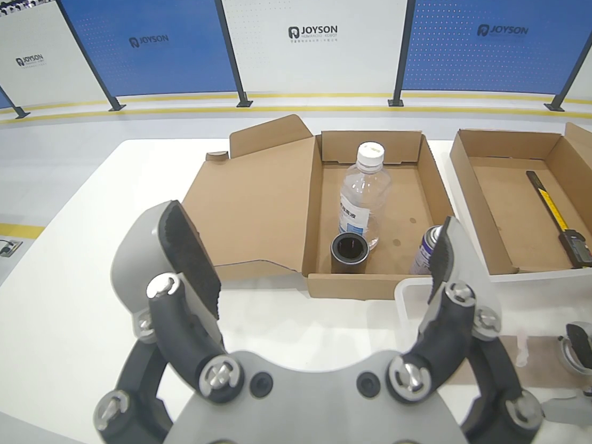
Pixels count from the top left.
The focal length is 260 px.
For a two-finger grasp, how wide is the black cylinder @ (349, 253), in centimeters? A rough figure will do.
roughly 5 cm

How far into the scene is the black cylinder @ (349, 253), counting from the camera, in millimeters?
Close to 351 mm.

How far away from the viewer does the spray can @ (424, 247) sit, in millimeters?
I'd estimate 316 mm.

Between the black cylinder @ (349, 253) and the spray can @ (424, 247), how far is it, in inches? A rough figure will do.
approx 4 in

